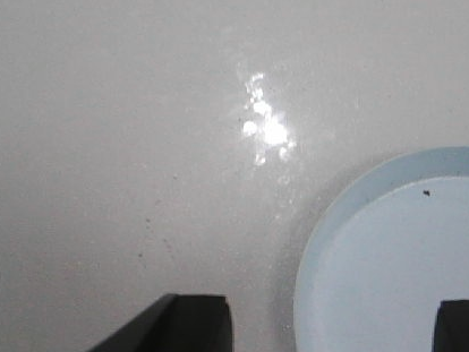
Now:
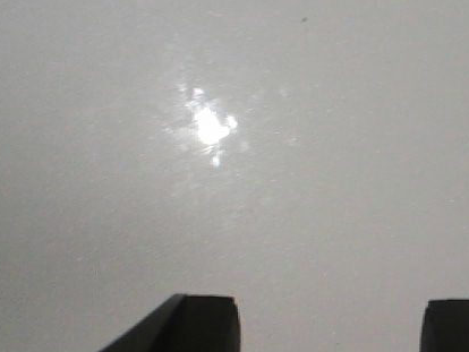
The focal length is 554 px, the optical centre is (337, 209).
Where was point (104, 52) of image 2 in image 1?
out of view
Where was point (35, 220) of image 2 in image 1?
out of view
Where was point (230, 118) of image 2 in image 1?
out of view
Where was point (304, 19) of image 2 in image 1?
out of view
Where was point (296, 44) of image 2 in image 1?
out of view
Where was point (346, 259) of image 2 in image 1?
out of view
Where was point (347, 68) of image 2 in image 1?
out of view
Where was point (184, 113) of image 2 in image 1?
out of view
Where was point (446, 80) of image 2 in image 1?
out of view
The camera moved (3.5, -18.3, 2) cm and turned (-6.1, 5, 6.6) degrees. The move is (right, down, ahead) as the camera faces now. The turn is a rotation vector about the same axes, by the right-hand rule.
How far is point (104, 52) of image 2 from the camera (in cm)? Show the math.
In image 1: out of view, so can't triangulate
Estimated depth ≈ 37.0 cm
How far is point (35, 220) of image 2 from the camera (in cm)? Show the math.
In image 1: out of view, so can't triangulate
Estimated depth ≈ 33.5 cm
